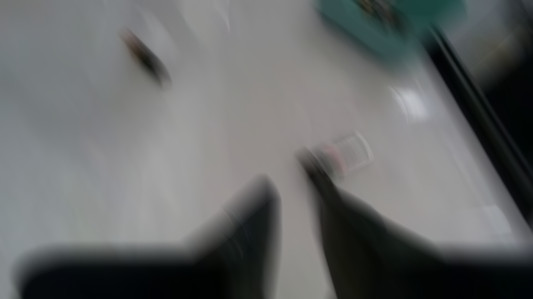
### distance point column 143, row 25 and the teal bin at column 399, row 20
~30.9cm.

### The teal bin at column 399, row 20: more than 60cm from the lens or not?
No.

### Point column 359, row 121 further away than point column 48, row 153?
Yes.

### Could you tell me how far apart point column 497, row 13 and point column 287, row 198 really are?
~275.1cm.

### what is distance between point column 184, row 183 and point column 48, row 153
~10.8cm.

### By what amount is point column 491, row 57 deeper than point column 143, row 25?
~145.7cm.

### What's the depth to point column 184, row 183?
~21.3cm.

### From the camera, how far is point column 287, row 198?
~22.0cm.

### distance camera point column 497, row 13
~205.0cm.

